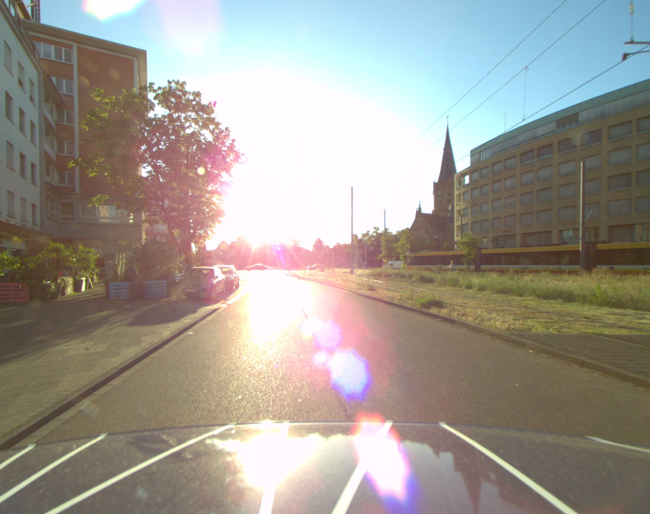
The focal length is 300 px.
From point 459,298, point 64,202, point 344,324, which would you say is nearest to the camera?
point 344,324

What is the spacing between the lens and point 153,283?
13271 mm

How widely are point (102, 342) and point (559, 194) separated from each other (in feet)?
211

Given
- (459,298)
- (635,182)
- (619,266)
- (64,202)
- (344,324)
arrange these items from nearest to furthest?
(344,324)
(459,298)
(64,202)
(619,266)
(635,182)

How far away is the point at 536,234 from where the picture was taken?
57288 mm

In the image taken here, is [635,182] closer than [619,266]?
No

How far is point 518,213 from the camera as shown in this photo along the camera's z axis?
5938 cm

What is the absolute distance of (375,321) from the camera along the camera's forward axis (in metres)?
8.73

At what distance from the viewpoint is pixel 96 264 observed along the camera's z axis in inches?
646

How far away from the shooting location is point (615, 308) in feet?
35.9

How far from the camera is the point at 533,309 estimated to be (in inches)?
423

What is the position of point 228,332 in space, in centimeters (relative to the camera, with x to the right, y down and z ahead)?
(-249, 191, 736)

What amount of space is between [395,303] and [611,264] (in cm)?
3214

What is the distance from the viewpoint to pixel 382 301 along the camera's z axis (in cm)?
1209

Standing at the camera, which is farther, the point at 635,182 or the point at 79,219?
the point at 635,182

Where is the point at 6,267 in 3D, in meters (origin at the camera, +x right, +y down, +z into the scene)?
(-12.72, 0.40, 10.53)

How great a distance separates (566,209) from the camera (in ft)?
175

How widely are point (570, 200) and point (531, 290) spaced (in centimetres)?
4941

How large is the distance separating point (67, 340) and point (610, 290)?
1921 cm

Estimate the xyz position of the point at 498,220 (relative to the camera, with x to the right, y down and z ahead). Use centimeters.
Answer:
(3216, -671, 6319)

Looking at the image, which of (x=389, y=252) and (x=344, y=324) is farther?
(x=389, y=252)

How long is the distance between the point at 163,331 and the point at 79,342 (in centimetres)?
176

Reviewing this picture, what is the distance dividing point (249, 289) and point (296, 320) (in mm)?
12323
